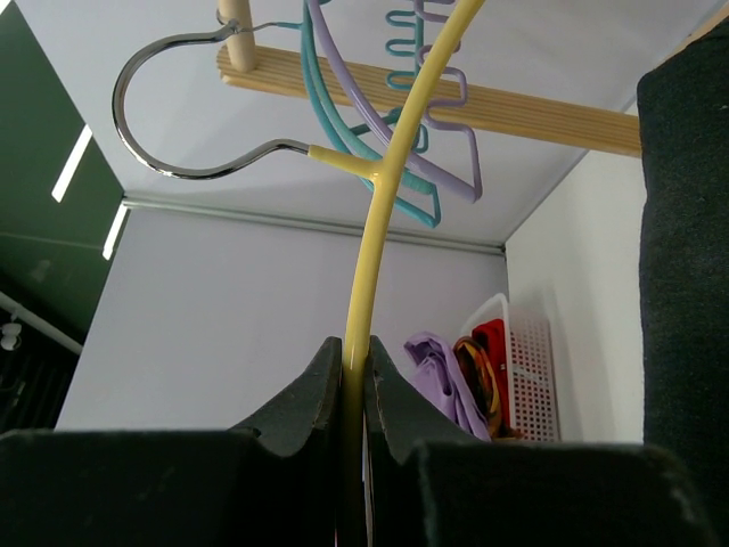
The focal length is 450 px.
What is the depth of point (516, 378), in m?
0.76
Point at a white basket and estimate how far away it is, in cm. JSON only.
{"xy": [530, 370], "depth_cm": 78.2}
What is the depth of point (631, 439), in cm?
59.8
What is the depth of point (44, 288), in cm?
225.3
